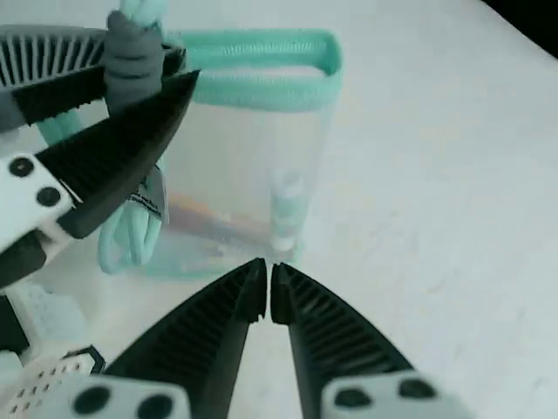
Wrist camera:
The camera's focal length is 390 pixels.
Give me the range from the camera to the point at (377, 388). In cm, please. ~7.5 centimetres
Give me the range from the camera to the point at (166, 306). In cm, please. ~32.1 centimetres
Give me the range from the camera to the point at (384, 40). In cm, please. ~39.6 centimetres
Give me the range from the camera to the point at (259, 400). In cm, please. ~30.9 centimetres
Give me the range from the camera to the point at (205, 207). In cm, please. ~34.3 centimetres
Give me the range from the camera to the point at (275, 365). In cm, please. ~31.6 centimetres
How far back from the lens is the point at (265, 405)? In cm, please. ~30.8 centimetres
